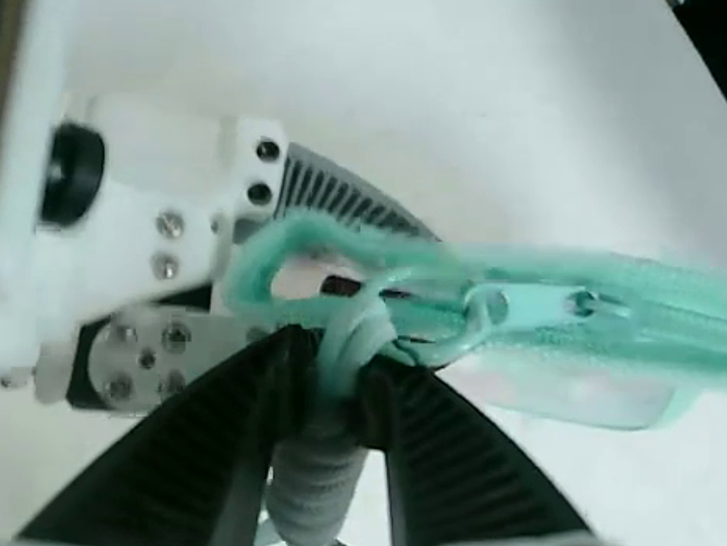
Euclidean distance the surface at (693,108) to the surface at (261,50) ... 0.285 meters
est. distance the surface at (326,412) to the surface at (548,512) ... 0.050 meters
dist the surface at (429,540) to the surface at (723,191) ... 0.432 meters
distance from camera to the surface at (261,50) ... 0.378 meters
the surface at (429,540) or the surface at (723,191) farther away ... the surface at (723,191)
